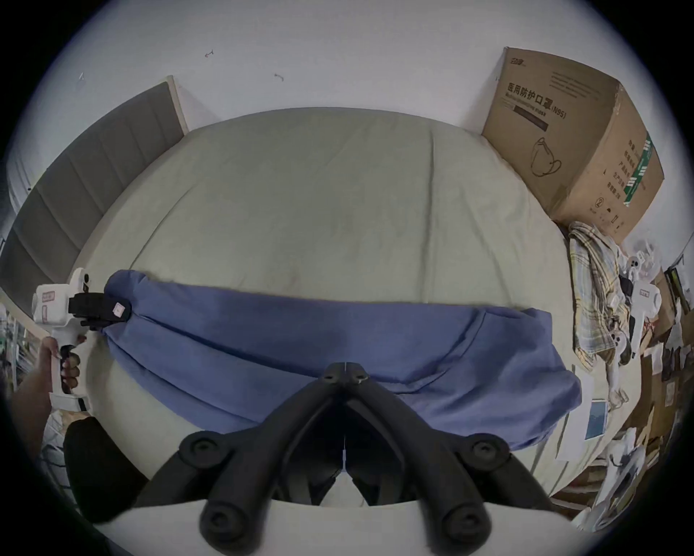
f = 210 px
the surface at (487,348) ↔ the surface at (429,268) distance (m): 0.12
the surface at (210,314) ↔ the surface at (437,258) distance (m): 0.30
the surface at (363,304) ↔ the surface at (483,425) distance (m): 0.19
more distant: the surface at (437,258) or the surface at (487,348): surface at (437,258)
